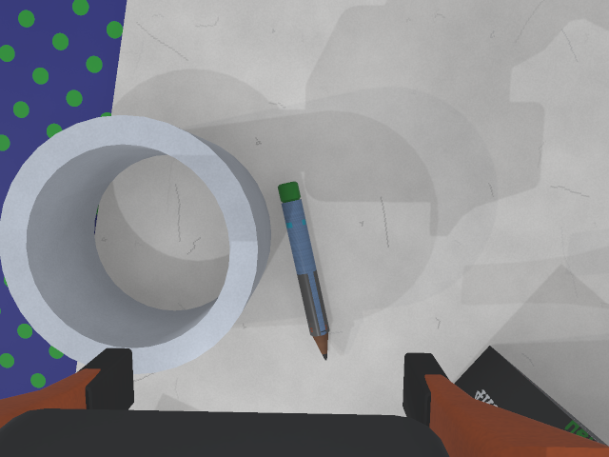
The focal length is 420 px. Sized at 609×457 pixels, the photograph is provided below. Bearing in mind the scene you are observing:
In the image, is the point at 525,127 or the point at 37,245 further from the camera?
the point at 525,127

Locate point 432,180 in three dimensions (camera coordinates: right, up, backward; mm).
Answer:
(60, 23, -196)

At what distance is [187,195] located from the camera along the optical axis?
0.199 m

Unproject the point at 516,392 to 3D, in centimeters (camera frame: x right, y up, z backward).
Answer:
(8.5, -6.6, -16.6)

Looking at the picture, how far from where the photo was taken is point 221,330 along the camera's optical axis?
6.13 inches

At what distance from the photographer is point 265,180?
7.78 inches

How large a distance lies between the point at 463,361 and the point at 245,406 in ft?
0.363

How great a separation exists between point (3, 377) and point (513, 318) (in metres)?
0.258

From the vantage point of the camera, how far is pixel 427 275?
20.0 cm

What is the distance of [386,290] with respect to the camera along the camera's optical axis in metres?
0.202

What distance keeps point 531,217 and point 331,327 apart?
4.27 inches

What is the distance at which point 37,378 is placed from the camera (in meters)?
0.213

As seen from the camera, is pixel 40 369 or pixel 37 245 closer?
pixel 37 245

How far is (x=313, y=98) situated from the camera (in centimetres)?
19.3

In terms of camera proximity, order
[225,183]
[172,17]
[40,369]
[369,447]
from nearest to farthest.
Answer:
1. [369,447]
2. [225,183]
3. [172,17]
4. [40,369]

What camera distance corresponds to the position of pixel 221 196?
15.1 cm

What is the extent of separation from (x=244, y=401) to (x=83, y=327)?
3.45 inches

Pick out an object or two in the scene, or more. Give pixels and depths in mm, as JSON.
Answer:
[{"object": "pen", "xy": [304, 264], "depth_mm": 191}]
